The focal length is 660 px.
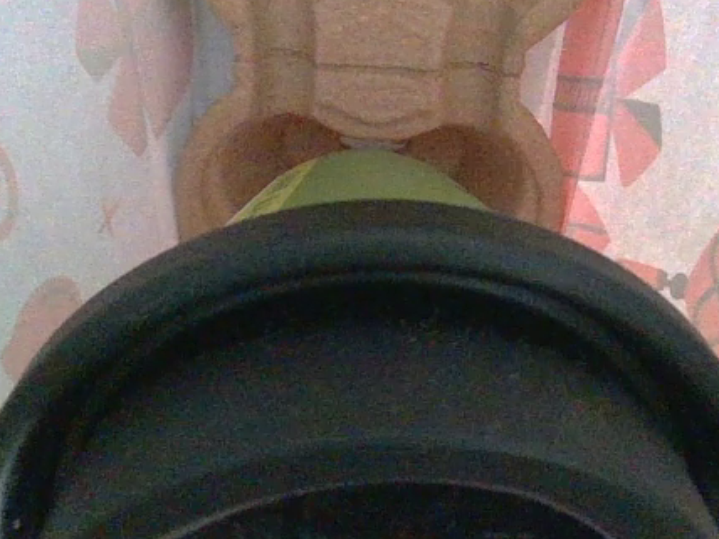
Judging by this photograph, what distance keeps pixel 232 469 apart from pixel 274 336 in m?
0.014

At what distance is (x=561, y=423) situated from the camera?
0.184 ft

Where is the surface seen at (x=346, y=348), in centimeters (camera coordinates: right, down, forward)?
(-0.1, 0.7, 6.0)

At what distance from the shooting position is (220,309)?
0.064 meters

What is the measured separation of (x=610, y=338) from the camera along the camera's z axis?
0.217 feet

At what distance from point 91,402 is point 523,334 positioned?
0.044 metres

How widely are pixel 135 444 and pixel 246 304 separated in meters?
0.016

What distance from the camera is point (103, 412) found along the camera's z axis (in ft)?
0.220

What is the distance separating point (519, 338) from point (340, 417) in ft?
0.068

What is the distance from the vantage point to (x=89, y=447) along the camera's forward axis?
0.211 feet

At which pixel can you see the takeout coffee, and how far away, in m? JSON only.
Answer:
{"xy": [368, 388], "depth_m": 0.056}

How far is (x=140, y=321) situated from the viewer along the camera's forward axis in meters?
0.062

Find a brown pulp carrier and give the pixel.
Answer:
[377, 36]

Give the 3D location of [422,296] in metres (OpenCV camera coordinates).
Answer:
(0.006, 0.003, 0.064)

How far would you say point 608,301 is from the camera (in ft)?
0.205

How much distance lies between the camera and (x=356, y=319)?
6.3 centimetres
